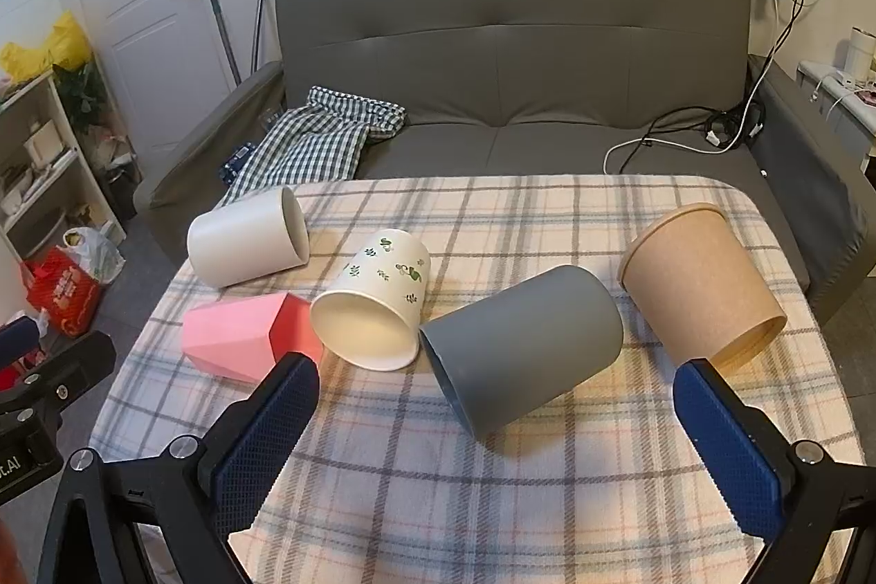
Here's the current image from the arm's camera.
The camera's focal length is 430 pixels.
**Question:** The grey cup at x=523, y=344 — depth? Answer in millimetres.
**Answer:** 208

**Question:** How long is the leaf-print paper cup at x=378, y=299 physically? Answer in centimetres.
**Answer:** 9.6

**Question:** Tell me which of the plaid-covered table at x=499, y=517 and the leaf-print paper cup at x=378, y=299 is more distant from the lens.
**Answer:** leaf-print paper cup

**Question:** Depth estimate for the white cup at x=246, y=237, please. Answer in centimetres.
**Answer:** 30.7

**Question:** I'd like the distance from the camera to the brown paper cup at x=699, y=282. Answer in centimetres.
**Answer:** 22.0

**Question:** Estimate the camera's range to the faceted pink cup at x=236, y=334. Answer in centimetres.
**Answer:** 22.7

